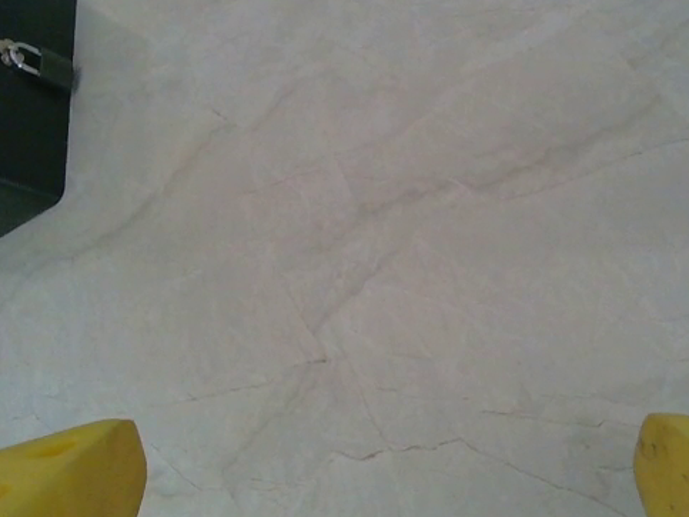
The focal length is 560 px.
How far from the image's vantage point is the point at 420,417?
0.260 m

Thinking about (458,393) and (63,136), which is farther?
(63,136)

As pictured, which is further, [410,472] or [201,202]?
[201,202]

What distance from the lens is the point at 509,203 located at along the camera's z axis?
260 millimetres

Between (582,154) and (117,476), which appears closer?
(117,476)

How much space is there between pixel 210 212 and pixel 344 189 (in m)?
0.106

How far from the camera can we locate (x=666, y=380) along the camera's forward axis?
8.17 inches

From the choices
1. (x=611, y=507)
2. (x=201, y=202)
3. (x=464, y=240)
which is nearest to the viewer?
(x=611, y=507)

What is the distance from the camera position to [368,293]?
29.1 cm

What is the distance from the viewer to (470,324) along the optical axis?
25.7cm

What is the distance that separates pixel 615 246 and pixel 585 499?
10.1 cm

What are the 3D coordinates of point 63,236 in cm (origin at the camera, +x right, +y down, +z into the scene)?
(-22.8, -1.9, 46.9)

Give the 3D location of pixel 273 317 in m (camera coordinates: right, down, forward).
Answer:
(-0.040, 0.033, 0.324)

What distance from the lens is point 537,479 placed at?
0.226 meters

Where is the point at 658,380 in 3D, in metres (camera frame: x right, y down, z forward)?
(0.121, 0.047, 0.209)

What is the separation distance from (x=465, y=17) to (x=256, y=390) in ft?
0.775

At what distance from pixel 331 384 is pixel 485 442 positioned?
0.085 meters

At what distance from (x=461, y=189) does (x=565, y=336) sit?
0.287 feet

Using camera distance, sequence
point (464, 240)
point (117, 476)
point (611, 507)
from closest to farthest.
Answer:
point (117, 476) < point (611, 507) < point (464, 240)

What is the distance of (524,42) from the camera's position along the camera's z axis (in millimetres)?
275

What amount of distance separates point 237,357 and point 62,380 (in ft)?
0.561

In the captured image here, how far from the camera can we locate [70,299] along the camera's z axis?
0.440 meters

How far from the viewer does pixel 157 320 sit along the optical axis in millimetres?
378
